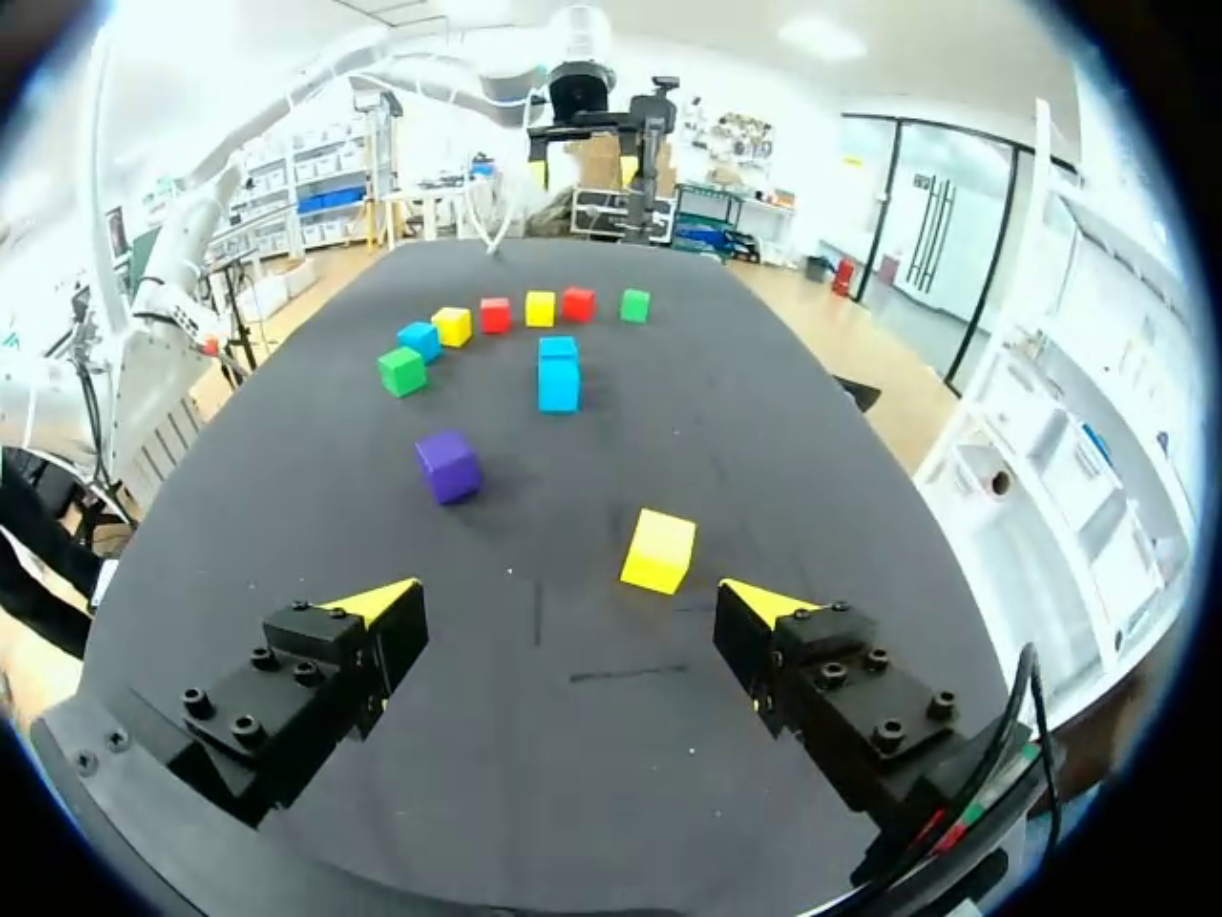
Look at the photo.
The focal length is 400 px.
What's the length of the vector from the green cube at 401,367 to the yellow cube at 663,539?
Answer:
Straight line: 10 in.
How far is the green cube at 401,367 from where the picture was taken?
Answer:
It's roughly 12 in from the lens.
